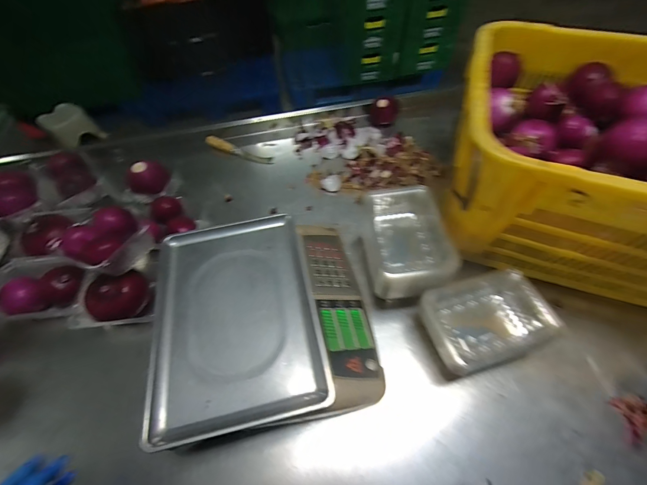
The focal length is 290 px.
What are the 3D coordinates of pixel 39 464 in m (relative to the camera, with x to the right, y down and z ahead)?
(-0.371, 0.289, 0.383)

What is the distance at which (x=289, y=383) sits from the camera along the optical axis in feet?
1.36

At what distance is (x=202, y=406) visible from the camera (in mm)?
397

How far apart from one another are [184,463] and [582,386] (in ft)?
2.20

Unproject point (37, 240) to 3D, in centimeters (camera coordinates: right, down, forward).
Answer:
(-67.5, -0.5, 69.3)

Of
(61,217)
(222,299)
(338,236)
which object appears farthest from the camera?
(61,217)

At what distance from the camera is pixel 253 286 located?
50.5 centimetres

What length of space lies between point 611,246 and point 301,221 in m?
0.57

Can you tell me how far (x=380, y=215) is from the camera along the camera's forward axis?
0.60m

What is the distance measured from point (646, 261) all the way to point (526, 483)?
1.238 feet

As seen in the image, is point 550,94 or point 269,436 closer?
point 269,436

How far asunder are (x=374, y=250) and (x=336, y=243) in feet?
0.32

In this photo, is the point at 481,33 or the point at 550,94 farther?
the point at 481,33

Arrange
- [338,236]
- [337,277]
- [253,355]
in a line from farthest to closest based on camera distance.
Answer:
[338,236] > [337,277] > [253,355]

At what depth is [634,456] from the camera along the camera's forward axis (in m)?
0.43

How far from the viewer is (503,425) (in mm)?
462

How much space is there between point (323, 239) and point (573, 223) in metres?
0.42

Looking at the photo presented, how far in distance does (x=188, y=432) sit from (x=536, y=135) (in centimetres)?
71.3

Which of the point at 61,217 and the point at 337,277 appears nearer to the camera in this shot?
the point at 337,277

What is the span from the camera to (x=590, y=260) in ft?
1.61

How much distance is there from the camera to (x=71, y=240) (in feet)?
1.92

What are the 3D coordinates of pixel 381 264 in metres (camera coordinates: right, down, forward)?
(0.107, 0.040, 0.540)

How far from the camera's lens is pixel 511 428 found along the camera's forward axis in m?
0.46
